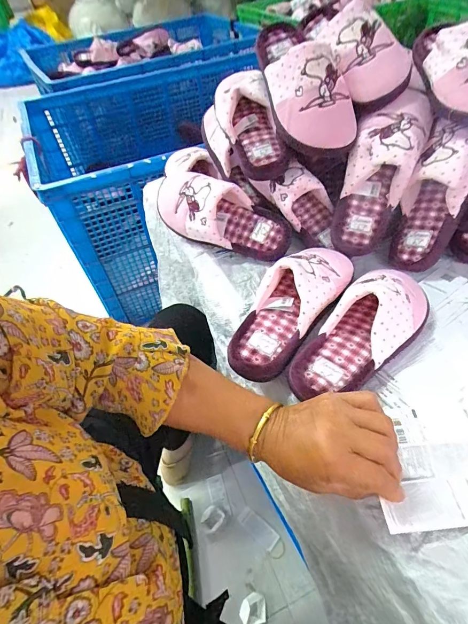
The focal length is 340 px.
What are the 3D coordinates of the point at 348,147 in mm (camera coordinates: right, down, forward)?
(165, -237, 487)

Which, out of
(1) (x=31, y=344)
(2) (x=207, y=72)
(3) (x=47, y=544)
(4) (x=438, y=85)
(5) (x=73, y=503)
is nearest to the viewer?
(3) (x=47, y=544)

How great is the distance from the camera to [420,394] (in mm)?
377

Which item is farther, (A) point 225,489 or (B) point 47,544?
(A) point 225,489

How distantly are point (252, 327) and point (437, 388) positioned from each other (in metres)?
0.222

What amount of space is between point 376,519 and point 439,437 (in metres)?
0.104

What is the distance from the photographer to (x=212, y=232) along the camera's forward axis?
52.5 centimetres

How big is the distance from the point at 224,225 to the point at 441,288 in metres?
0.341

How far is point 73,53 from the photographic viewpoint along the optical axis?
138.9 centimetres

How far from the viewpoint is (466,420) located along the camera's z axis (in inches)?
13.96

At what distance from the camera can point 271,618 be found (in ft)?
2.175

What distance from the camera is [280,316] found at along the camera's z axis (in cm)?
44.2

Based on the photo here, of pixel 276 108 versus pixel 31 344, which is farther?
pixel 276 108

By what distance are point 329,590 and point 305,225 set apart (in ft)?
1.897

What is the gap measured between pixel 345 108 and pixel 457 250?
0.270 metres

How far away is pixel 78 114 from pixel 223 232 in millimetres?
1005

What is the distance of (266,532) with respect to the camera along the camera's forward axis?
0.751 meters

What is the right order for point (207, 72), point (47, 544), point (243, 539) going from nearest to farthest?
point (47, 544)
point (243, 539)
point (207, 72)

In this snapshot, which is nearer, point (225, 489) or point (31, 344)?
point (31, 344)

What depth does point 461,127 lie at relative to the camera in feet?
1.496

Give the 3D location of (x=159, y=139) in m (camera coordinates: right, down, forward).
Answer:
(-0.341, -0.789, 1.544)

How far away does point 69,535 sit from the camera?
8.02 inches

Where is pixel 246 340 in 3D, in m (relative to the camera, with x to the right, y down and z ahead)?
(0.015, 0.035, 0.414)
